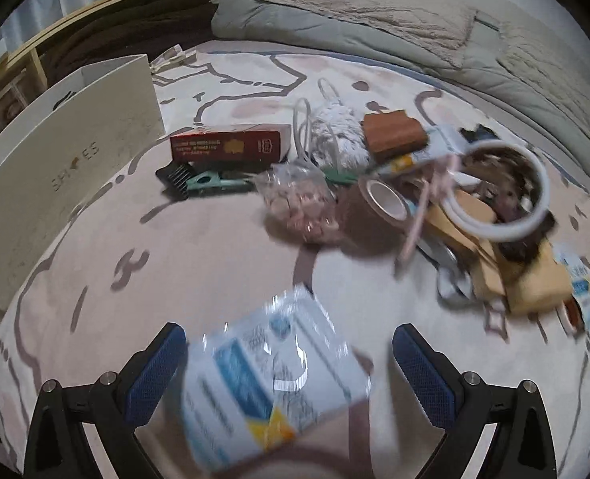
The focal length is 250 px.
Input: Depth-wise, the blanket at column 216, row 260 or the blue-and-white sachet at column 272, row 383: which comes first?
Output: The closer one is the blue-and-white sachet.
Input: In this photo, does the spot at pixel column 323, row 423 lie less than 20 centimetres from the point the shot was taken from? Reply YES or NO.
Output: YES
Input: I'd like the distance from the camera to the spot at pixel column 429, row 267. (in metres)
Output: The camera is 0.142 metres from the spot at pixel column 429, row 267.
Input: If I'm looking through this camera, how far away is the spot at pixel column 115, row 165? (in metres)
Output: Around 0.213 metres.
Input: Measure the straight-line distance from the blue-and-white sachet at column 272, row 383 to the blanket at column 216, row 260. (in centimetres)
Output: Looks like 8.1 centimetres.
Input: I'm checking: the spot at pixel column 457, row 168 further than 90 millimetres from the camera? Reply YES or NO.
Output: YES
